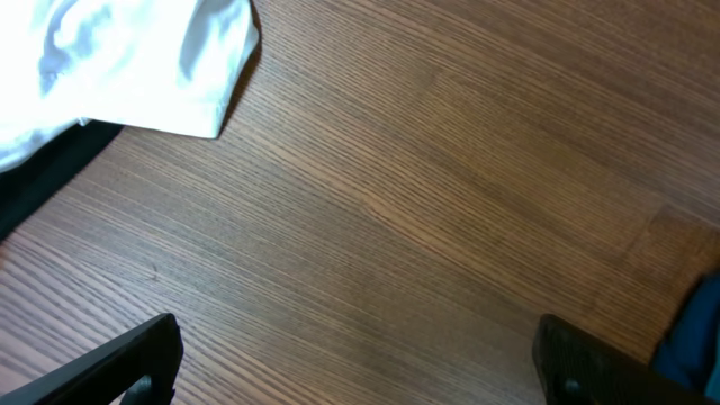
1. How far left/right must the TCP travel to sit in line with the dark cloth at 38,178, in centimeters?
Probably 20.0 centimeters left.
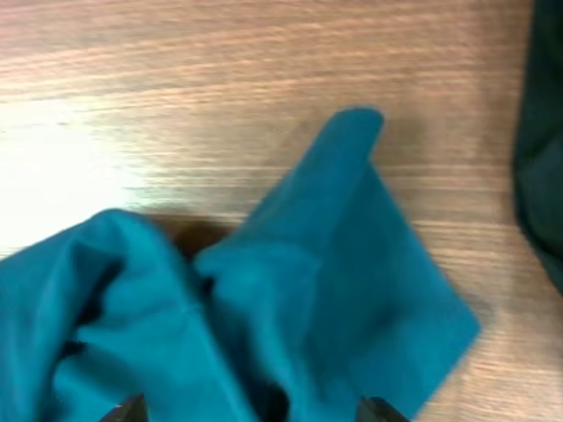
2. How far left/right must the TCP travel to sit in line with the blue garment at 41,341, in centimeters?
Probably 11.3 centimeters left.
